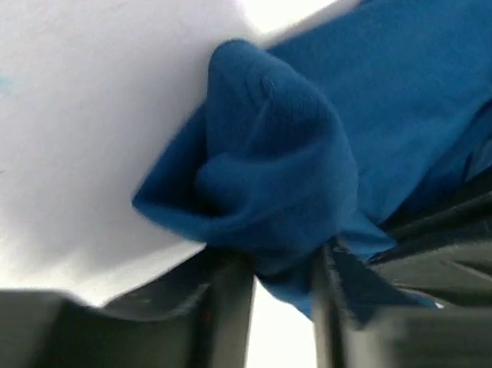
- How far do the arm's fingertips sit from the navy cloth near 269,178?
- approx. 4.2 centimetres
